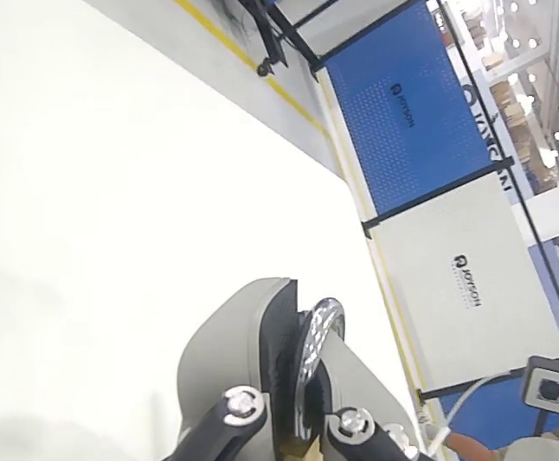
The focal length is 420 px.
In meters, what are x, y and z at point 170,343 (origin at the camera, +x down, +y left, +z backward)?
(0.071, 0.070, -0.258)

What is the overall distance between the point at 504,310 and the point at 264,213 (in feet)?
9.630

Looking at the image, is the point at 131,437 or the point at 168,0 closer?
the point at 131,437

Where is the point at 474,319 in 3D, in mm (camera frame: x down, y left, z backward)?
(638, -1444, -2910)

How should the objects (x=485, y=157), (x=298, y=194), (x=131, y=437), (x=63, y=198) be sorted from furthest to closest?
1. (x=485, y=157)
2. (x=298, y=194)
3. (x=63, y=198)
4. (x=131, y=437)

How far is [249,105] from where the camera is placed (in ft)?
7.888

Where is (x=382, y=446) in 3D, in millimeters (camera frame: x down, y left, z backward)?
(44, -21, -78)

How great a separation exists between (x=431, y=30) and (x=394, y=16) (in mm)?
334

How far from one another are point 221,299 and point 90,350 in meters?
0.125

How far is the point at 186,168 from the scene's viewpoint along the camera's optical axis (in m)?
0.353

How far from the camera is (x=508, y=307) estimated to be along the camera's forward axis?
9.219 ft

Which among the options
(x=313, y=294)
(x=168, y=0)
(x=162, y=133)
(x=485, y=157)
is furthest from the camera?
(x=485, y=157)

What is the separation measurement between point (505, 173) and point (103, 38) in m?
3.141

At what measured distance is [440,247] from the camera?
311.0cm

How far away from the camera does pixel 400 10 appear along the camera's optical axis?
347.0 cm

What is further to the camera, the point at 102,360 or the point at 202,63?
the point at 202,63

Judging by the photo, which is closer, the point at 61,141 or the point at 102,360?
the point at 102,360

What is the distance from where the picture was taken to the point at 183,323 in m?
0.277

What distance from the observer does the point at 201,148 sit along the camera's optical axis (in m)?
0.386

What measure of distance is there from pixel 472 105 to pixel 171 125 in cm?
325.1

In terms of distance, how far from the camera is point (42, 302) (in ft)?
0.661

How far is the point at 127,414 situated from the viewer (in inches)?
8.29

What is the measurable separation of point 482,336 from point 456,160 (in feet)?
4.324
